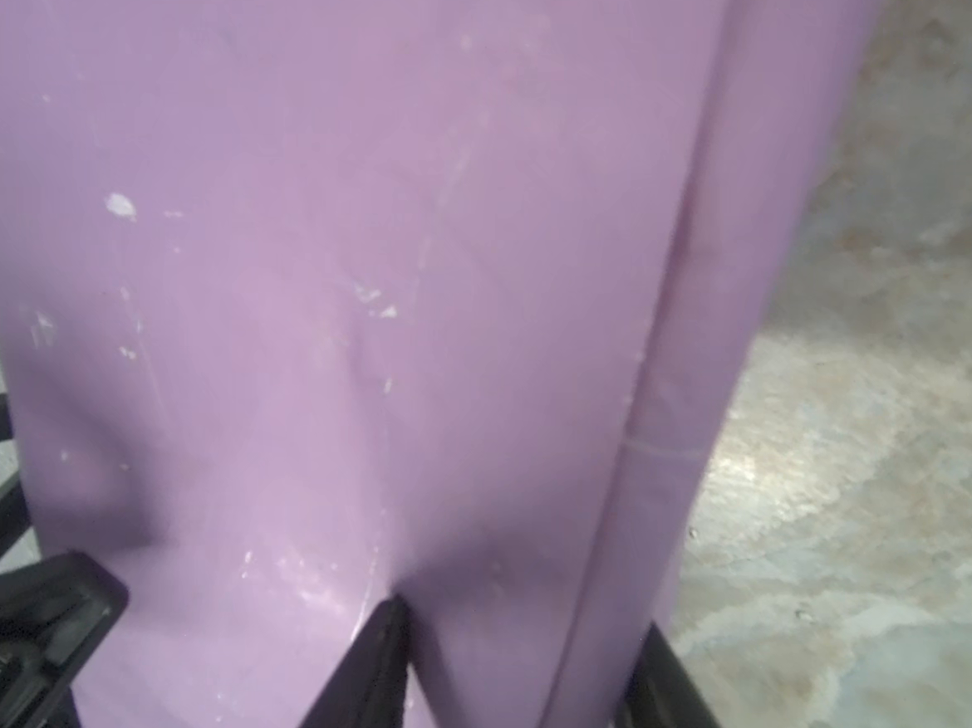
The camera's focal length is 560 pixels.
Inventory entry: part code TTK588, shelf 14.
1. how far left or right do the fingers have to go to be in line with the paper at pixel x=357, y=159
0.7 in left
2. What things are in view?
Purple scuffed object, black gripper parts, mottled stone-like surface
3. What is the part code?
The part code is TTK588.
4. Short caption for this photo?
Scuffed purple sheet-like object near black gripper fingers
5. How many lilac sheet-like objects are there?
One
6. How far in the gripper's pointing direction does the paper at pixel x=357, y=159 lie beyond the fingertips?
0.3 in
